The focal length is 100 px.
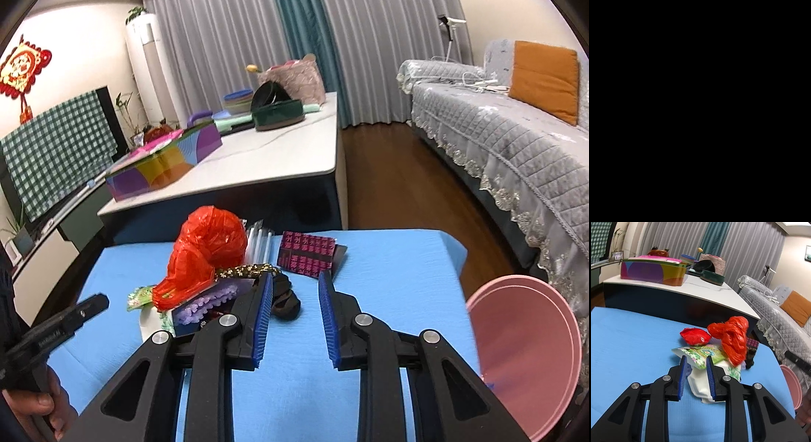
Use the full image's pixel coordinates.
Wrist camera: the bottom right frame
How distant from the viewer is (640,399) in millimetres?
55

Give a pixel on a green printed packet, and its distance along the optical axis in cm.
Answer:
(701, 354), 17.5 cm

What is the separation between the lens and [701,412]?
0.146m

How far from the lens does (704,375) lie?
165 mm

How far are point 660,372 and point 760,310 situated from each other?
1.135 metres

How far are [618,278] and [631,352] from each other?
28.9 cm

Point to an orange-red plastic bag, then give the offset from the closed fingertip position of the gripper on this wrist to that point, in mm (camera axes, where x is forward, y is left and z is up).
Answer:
[732,335], offset (69, -68, 29)

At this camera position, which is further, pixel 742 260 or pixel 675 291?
pixel 742 260

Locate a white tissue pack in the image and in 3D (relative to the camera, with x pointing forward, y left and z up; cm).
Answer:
(700, 382), at (16.1, 0.0, -8.5)

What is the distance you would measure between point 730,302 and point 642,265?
0.317 meters

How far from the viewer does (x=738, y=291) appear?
1.586m

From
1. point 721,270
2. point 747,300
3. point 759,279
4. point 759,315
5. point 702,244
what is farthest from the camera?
point 759,279

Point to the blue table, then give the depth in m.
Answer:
[612, 344], 0.180 m

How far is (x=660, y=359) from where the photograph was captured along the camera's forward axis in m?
0.207

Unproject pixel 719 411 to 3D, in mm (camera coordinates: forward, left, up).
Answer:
(155, -38, -151)

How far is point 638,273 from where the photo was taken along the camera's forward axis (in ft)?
0.817

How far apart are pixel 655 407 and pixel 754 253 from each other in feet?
8.162

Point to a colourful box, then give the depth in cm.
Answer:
(653, 272), 25.6 cm

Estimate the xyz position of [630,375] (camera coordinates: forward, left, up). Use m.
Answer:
(0.152, 0.134, -0.082)

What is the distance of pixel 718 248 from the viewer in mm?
1479

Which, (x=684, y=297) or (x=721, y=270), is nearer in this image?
(x=684, y=297)

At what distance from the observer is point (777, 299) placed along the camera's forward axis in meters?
1.386

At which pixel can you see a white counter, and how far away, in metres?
[697, 288], 0.350 metres
